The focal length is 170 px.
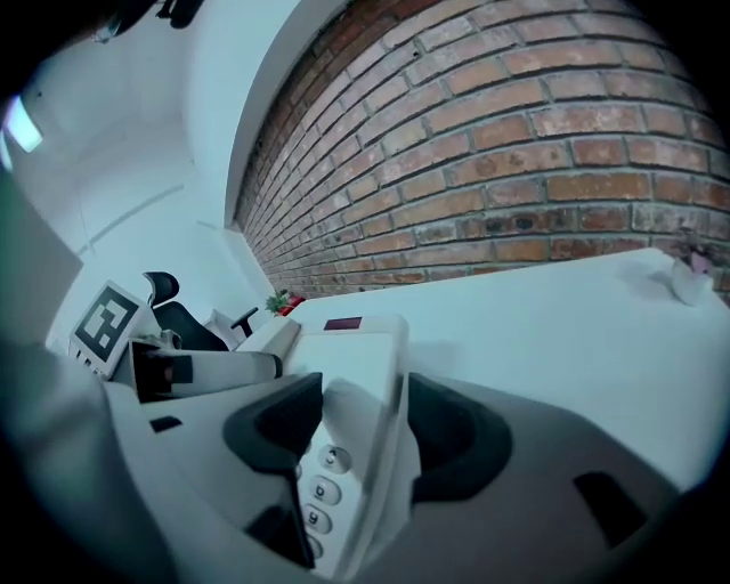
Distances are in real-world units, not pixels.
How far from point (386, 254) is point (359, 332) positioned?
422 millimetres

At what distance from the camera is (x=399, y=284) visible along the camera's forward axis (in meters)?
0.552

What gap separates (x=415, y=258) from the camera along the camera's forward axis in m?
0.459

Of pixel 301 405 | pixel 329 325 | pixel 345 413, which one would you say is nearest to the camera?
pixel 301 405

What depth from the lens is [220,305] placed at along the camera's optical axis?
1463mm

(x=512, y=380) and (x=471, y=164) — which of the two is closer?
(x=512, y=380)

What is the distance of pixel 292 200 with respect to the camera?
676mm

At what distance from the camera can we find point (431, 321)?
0.214m

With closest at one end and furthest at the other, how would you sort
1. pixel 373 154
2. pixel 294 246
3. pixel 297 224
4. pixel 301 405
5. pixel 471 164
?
1. pixel 301 405
2. pixel 471 164
3. pixel 373 154
4. pixel 297 224
5. pixel 294 246

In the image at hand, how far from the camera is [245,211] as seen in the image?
1.144 m

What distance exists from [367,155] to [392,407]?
49.8 centimetres

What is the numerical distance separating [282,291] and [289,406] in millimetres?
1413

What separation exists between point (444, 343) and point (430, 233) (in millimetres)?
304

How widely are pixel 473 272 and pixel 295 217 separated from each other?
737 mm

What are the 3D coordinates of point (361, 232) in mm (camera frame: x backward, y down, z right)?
(-535, -185, -9)

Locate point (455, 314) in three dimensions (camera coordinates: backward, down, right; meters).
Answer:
(-0.203, 0.031, 0.117)

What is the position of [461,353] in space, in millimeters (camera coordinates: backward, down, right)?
(-152, 62, 96)

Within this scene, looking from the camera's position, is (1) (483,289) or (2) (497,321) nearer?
(2) (497,321)

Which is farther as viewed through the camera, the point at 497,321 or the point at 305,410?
the point at 497,321

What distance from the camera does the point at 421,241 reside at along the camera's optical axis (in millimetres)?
419

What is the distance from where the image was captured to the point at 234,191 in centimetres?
89.0

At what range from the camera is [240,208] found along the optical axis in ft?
3.922

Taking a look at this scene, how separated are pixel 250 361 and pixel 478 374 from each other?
181 mm
